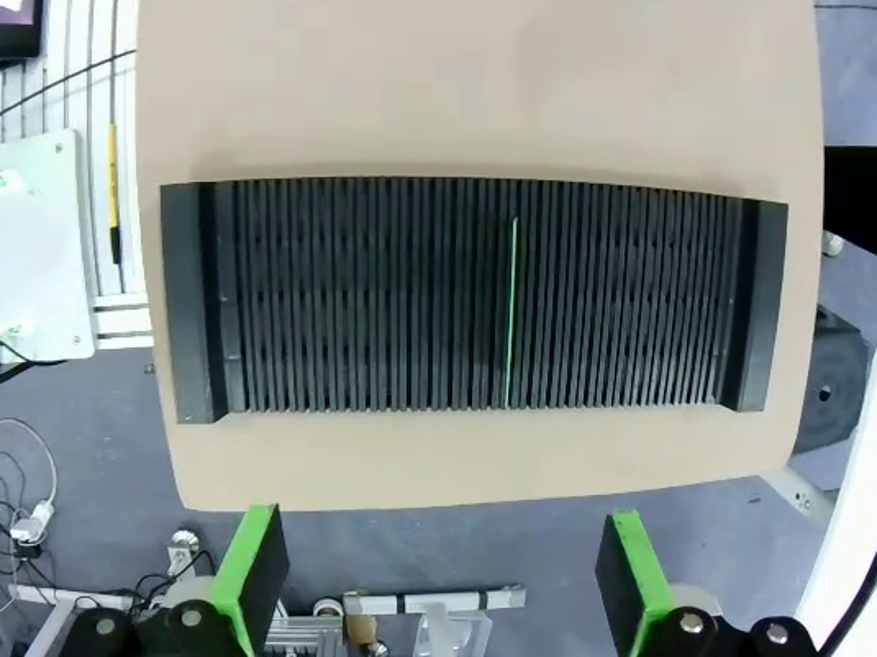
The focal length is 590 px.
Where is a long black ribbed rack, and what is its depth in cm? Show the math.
Position in the image: (335, 299)
Endpoints: (471, 178), (477, 410)
Size in pixels = sqrt((477 - 471)**2 + (410 - 178)**2) = 232 px
Real size ~ 17.8 cm
Distance from the camera = focal length * real size / size in pixels = 590 * 17.8 / 232 = 45.3 cm
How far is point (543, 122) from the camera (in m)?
0.422
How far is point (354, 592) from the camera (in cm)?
154.6
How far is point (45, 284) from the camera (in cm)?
52.6
